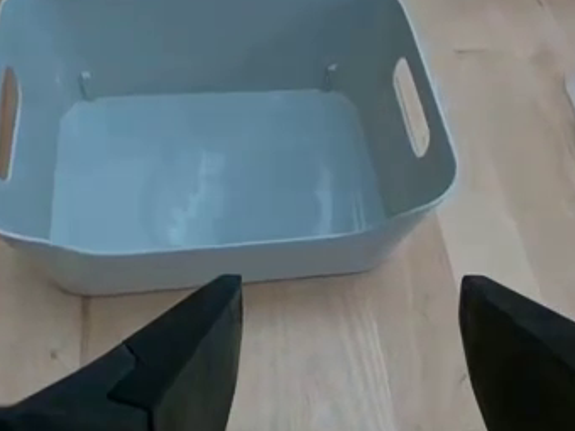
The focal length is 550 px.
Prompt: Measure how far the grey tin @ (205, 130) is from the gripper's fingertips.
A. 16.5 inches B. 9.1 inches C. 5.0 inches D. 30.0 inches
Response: B. 9.1 inches

